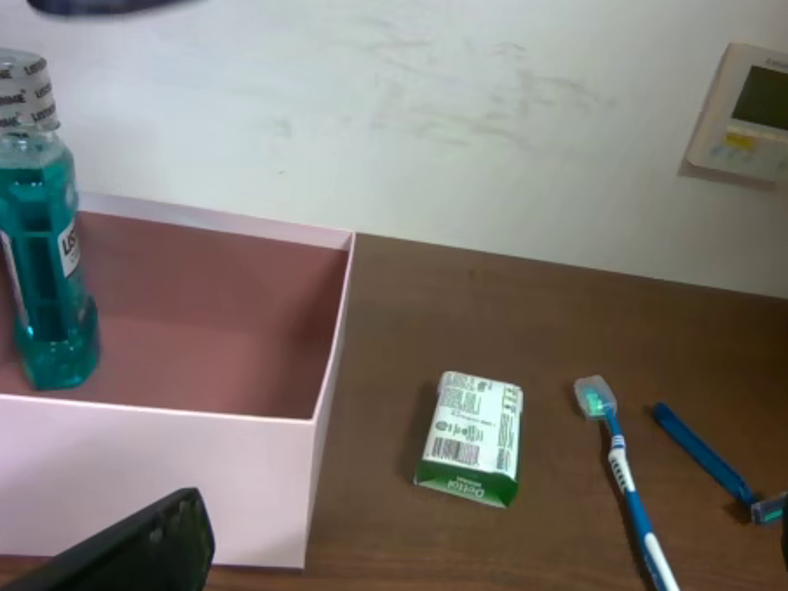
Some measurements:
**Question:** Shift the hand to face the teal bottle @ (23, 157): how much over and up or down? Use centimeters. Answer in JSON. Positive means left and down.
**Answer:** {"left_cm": 22.2, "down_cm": -2.7}

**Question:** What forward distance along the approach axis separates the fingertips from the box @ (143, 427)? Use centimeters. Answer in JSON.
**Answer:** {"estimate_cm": 9.9}

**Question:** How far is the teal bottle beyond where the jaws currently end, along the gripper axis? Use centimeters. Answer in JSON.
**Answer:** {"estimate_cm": 20.3}

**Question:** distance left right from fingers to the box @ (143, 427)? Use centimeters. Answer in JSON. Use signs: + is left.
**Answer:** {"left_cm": 12.6}

